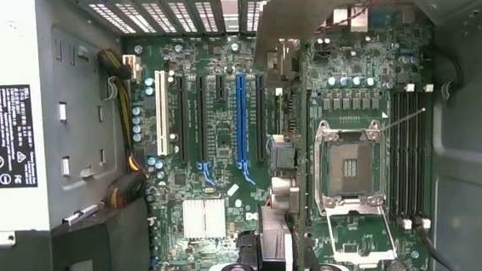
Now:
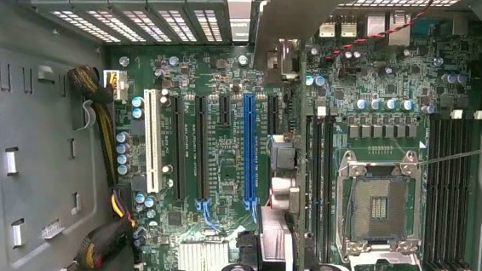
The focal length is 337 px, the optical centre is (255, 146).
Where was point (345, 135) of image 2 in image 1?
[320, 107]
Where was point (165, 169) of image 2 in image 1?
[172, 136]
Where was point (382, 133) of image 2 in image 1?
[350, 105]
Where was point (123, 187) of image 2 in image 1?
[137, 151]
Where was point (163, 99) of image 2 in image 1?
[170, 79]
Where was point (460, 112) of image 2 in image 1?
[412, 85]
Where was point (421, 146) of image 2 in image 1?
[384, 116]
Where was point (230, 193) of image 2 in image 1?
[226, 157]
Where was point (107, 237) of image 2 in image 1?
[128, 183]
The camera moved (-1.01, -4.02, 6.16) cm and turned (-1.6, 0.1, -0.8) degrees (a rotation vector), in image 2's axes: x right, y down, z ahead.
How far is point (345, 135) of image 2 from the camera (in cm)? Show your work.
Same point in image 1: (320, 107)
Lens distortion: small
Corrected for the turn = (320, 107) rotated by (1.6, -0.1, 0.8) degrees = (320, 98)
Parallax in y = 98 - 135 = -37 px
Pixels from centre = 98 - 146 = -48 px
Depth = (focal length * move down - pixels from centre * move ahead) / parallax = (337 * (-4.02) - (-48) * 6.16) / (-37) = (-1354.74 - (-295.68)) / (-37) = -1059.06 / (-37) = 28.6 cm
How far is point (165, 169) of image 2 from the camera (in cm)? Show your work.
Same point in image 1: (172, 136)
Lens distortion: small
Corrected for the turn = (172, 136) rotated by (1.6, -0.1, 0.8) degrees = (171, 125)
Parallax in y = 125 - 169 = -44 px
Pixels from centre = 125 - 146 = -21 px
Depth = (focal length * move down - pixels from centre * move ahead) / parallax = (337 * (-4.02) - (-21) * 6.16) / (-44) = (-1354.74 - (-129.36)) / (-44) = -1225.38 / (-44) = 27.8 cm
